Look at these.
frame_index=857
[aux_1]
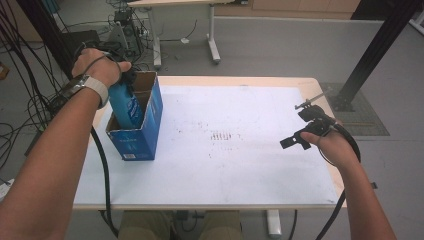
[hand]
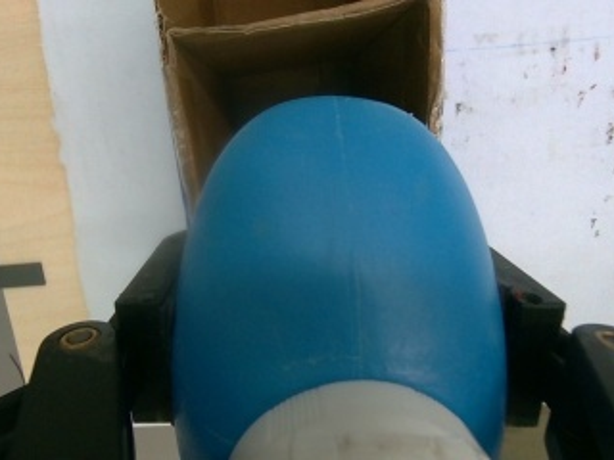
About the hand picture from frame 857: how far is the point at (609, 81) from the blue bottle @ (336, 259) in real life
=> 14.0 inches or so.
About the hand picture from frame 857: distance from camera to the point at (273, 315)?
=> I'd estimate 2.6 inches.
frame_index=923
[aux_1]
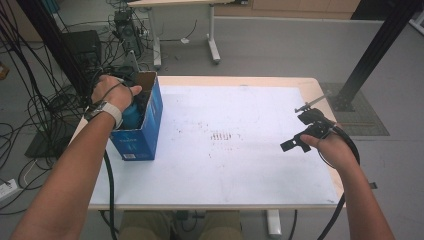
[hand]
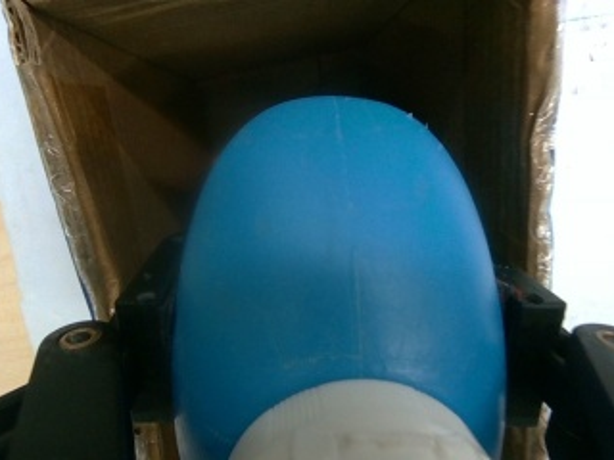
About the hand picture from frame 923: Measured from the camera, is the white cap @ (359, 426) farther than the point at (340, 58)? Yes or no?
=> no
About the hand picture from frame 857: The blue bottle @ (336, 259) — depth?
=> 2.7 inches from the camera.
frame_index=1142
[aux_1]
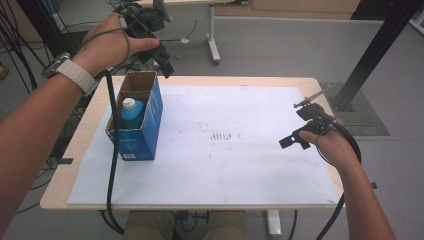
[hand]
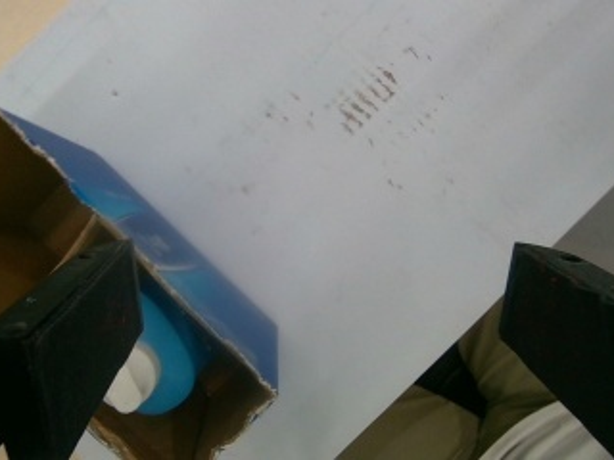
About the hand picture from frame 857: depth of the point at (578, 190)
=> I'd say 13.4 inches.
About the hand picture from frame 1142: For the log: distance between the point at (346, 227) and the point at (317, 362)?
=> Just about 5.5 inches.
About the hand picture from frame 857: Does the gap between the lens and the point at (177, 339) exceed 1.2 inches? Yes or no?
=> yes
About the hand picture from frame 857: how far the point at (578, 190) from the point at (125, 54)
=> approx 14.5 inches
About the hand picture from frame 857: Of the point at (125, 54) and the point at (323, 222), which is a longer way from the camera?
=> The farther one is the point at (125, 54).
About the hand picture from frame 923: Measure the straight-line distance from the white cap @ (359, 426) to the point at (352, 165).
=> ~1.7 inches
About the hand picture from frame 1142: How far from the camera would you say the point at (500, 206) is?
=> 17.1 inches from the camera.
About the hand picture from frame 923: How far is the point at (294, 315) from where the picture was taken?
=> It's 2.6 inches away.
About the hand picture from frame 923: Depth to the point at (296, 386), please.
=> 2.4 inches.
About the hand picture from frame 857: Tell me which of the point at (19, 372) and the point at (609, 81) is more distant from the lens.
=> The point at (19, 372) is the farther one.
